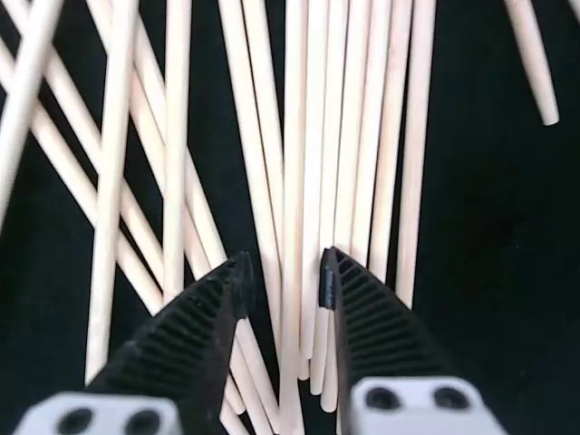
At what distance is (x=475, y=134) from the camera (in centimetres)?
13.1

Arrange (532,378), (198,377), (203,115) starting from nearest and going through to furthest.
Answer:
(198,377) → (203,115) → (532,378)

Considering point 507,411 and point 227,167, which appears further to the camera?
point 507,411

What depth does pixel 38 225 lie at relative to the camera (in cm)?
12.0

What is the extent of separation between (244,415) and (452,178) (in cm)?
11.4

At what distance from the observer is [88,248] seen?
123 mm

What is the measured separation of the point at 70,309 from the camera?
0.418 ft

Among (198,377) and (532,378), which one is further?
(532,378)

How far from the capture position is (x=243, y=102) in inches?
4.63

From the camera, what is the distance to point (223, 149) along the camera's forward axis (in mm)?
122

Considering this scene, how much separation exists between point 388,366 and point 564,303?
0.10 m

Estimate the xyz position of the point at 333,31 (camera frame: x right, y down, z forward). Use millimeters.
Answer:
(9, -53, 116)

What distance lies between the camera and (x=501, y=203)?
0.14 m

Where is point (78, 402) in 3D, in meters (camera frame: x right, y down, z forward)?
(-0.041, 0.035, 0.076)

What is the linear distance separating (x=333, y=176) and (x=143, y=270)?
6.7cm

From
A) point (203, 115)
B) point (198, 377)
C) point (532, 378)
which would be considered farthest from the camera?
point (532, 378)

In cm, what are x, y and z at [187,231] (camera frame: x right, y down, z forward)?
(-3.5, 0.4, 12.7)

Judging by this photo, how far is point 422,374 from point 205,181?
8.0 cm

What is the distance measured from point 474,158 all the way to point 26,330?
0.15m

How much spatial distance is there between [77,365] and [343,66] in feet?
0.41

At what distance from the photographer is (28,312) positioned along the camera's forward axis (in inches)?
4.95

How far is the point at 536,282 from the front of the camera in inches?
5.87

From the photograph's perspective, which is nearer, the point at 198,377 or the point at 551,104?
the point at 198,377
